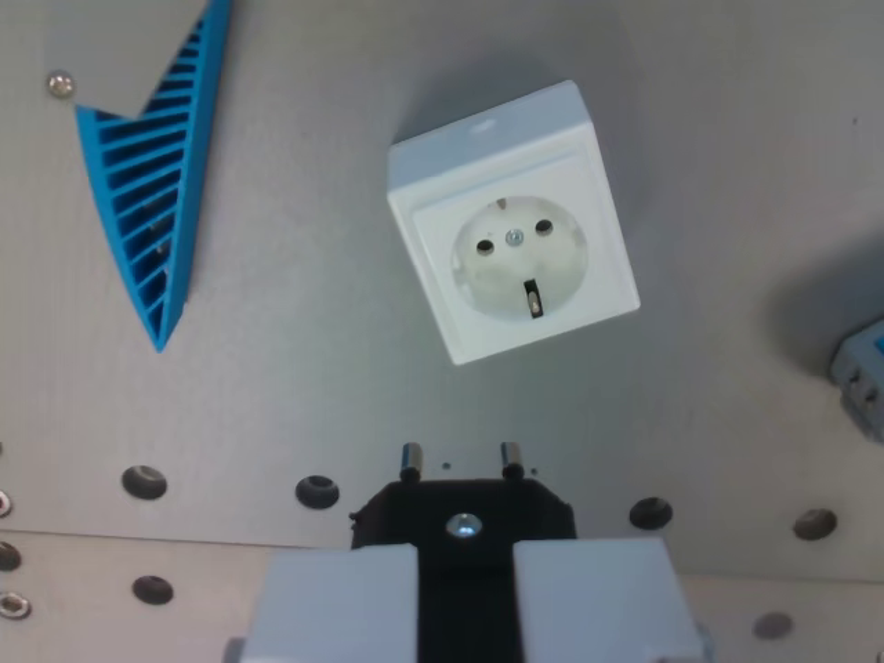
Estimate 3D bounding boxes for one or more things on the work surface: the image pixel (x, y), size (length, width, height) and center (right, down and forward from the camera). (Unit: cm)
white power socket: [508, 227]; [6.1, 5.9, 5.1]; [2.1, -3.5, 26.4] cm

